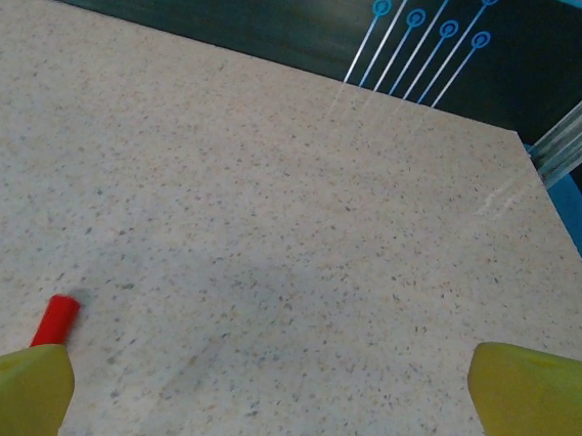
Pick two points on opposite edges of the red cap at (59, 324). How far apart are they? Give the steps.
Physical size: about 1.6 cm
Opposite edges: (42, 317), (71, 330)
Size in pixels = sqrt((71 - 42)^2 + (330 - 317)^2) = 32 px
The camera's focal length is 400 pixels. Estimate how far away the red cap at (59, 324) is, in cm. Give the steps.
Distance = focal length * physical size / size in pixels = 400 * 1.6 / 32 = 20.0 cm
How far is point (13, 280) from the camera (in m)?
0.224
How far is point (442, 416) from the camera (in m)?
0.247
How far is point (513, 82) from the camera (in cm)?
43.5
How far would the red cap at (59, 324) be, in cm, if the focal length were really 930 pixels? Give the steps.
Distance = focal length * physical size / size in pixels = 930 * 1.6 / 32 = 46.5 cm
